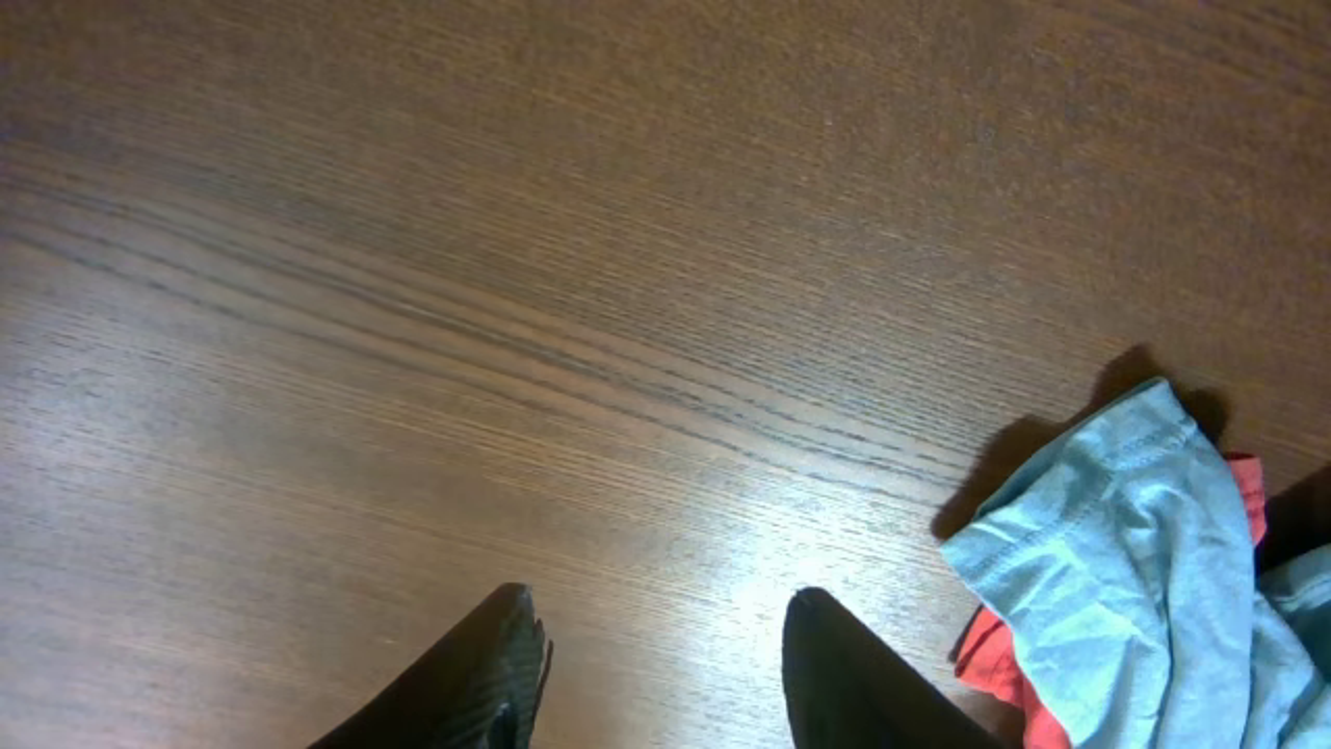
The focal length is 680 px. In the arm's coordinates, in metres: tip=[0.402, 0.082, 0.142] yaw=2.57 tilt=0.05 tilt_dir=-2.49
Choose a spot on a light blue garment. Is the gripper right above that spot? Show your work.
Light blue garment: at (1103, 552)
Where the gripper would land: (654, 312)
Gap right in the image: about 0.161 m
Gap up in the image: about -0.080 m
Image right, in the arm's axes = (cos(yaw), sin(yaw)) = (cos(2.57), sin(2.57)) = (-0.841, 0.541)
Image up, in the arm's axes = (-sin(yaw), cos(yaw)) = (-0.541, -0.841)
Move = gap right * image right + gap up * image up = 0.161 * (-0.841, 0.541) + (-0.080) * (-0.541, -0.841) = (-0.092, 0.154) m
Goal = tip + move = (0.402, 0.082) + (-0.092, 0.154) = (0.310, 0.236) m
Distance to move = sqrt((-0.092)^2 + 0.154^2) = 0.179 m
Lined up (within 0.02 m)? 0.179 >= 0.02, so no
